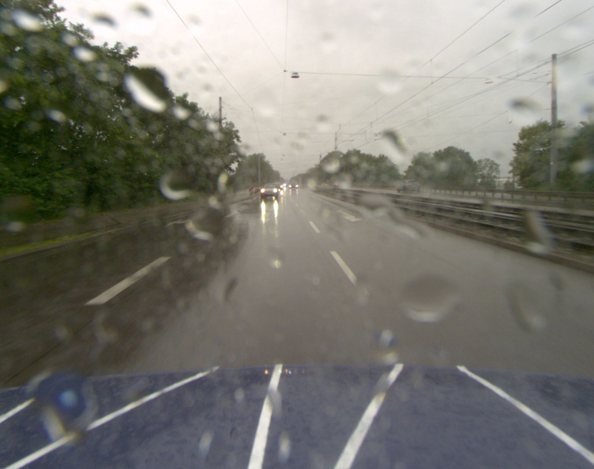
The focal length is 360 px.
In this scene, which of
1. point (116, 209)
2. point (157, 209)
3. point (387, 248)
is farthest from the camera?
point (157, 209)

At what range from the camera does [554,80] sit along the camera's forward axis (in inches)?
1189

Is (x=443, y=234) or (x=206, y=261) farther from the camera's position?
(x=443, y=234)

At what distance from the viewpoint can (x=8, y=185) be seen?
490 inches

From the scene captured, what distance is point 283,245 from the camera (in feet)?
27.0

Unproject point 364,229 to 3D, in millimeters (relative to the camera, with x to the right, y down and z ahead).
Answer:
(2180, -236, 12013)

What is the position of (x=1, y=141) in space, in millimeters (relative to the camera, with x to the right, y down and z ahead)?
(-11272, -3537, 12578)

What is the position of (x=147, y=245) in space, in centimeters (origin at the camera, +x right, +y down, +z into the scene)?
(-898, 61, 2105)

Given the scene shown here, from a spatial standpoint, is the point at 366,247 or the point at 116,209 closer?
the point at 366,247

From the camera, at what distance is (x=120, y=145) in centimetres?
1833

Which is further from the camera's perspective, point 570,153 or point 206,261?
point 570,153

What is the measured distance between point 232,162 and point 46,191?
3803cm

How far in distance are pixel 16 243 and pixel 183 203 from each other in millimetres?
16095

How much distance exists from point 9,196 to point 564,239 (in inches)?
693

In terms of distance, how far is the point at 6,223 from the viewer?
41.4 ft

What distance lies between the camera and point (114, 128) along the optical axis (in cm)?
2120

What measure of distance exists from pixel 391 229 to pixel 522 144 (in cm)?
3495

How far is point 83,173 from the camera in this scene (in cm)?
1601

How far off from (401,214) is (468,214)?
2.48 meters

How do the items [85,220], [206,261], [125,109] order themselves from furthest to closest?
1. [125,109]
2. [85,220]
3. [206,261]

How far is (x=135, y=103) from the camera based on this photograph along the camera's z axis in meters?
23.1

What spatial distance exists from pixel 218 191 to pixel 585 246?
34433 millimetres

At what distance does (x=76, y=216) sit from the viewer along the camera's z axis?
1567cm
